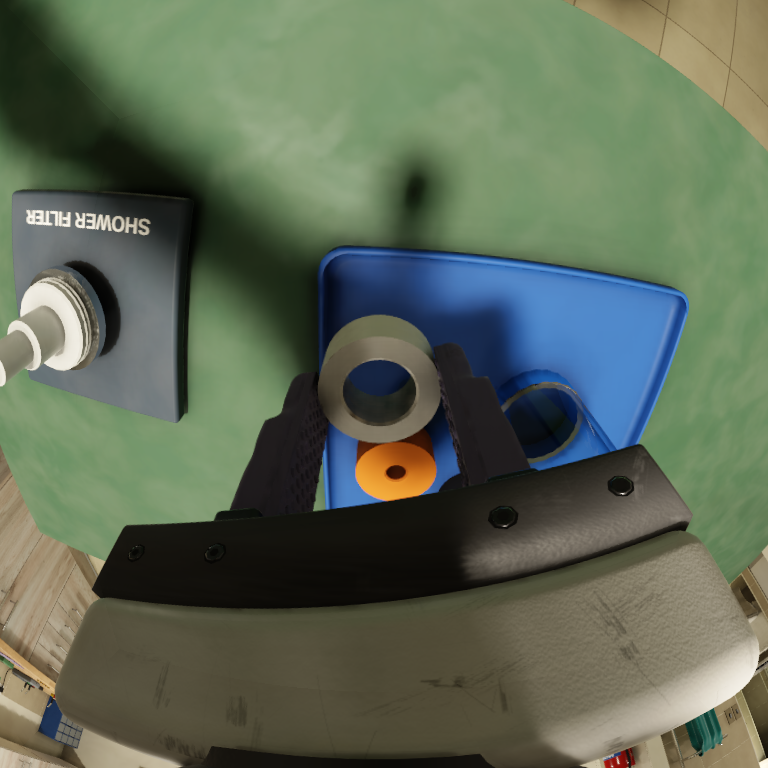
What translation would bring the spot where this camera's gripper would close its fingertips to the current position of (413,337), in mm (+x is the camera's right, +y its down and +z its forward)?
(12, -15, -12)

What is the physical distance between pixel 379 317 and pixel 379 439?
48mm

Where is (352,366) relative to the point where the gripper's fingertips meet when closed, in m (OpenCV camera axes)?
(-0.009, -0.005, -0.015)

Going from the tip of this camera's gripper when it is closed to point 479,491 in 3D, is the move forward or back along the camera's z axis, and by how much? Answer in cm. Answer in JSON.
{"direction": "back", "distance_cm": 9.0}

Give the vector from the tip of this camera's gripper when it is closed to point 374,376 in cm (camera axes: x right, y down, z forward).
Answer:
(-0.3, -0.3, 5.7)

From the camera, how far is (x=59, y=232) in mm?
150

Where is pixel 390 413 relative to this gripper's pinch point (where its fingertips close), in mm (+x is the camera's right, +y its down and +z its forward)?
(4, 13, 3)

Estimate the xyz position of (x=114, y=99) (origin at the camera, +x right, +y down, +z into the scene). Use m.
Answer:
(-0.140, -0.147, 0.130)

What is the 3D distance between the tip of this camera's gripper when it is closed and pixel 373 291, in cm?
5.5

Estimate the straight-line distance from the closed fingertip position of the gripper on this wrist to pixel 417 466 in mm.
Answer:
80

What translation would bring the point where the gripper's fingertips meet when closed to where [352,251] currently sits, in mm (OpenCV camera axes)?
(-12, -57, 14)

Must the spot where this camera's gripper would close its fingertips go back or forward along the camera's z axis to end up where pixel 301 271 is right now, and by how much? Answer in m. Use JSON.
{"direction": "forward", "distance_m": 0.032}

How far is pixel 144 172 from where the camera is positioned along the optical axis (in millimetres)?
153

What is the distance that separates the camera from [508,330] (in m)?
0.197

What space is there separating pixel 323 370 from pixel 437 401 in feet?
0.143

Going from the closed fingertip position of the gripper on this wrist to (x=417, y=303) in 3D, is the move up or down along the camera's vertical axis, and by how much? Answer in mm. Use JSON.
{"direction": "up", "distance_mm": 38}

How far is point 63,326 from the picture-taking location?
0.477ft

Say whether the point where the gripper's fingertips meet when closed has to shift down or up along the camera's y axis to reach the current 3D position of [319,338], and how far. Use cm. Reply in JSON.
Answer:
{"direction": "up", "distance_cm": 2.1}

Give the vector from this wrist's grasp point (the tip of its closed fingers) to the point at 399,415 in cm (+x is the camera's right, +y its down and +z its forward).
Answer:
(0.8, 1.4, -0.1)

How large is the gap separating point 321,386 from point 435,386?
4.2cm
